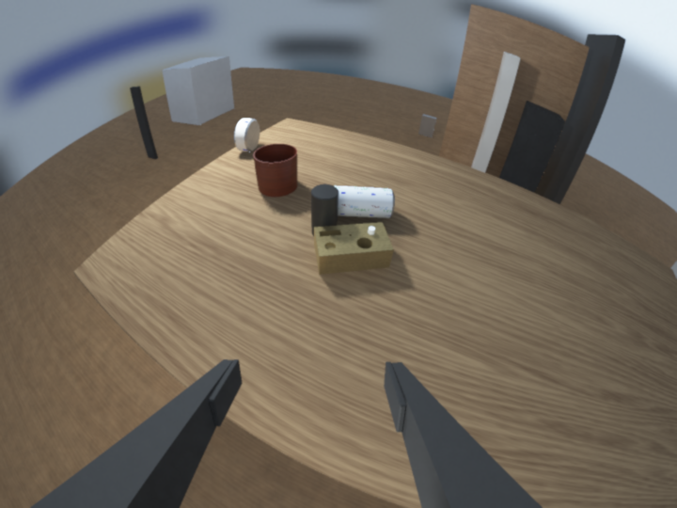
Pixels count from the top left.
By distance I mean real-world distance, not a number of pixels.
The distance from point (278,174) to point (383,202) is 20cm.
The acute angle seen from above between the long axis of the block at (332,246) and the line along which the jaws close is 9°.
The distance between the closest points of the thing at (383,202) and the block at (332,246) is 4cm.
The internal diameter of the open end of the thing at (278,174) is 8cm.
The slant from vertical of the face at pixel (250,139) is 0°.
